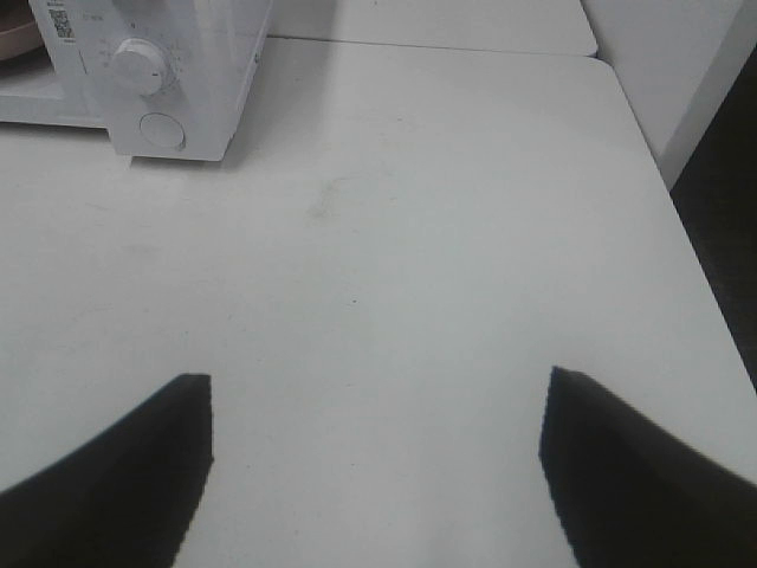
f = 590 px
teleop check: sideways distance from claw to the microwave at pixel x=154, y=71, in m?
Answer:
Probably 0.16 m left.
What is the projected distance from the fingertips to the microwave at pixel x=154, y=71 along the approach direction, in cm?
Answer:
Still 36 cm.
